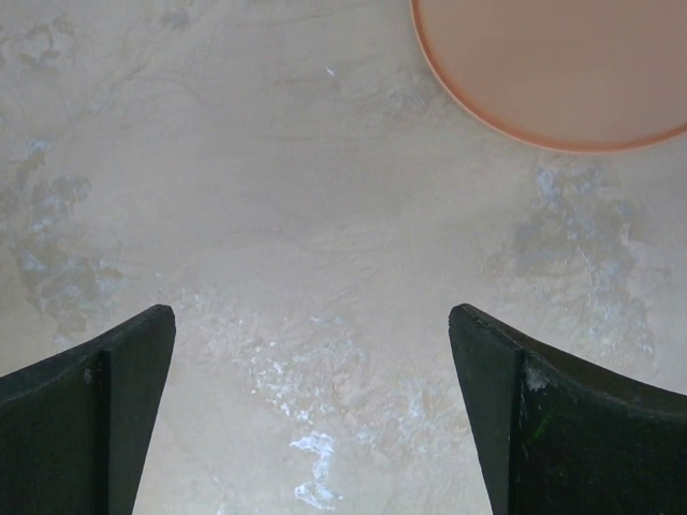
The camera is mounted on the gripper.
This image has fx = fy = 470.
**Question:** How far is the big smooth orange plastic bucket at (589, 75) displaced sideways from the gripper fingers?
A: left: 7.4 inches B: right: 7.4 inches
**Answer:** B

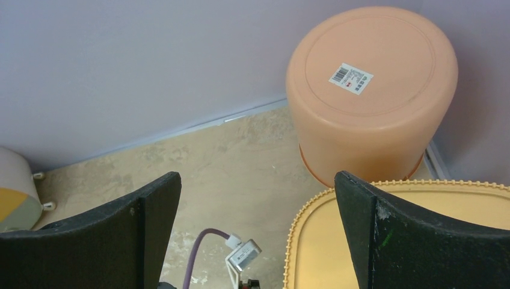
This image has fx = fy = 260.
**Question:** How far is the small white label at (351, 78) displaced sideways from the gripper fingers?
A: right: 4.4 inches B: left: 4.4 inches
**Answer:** A

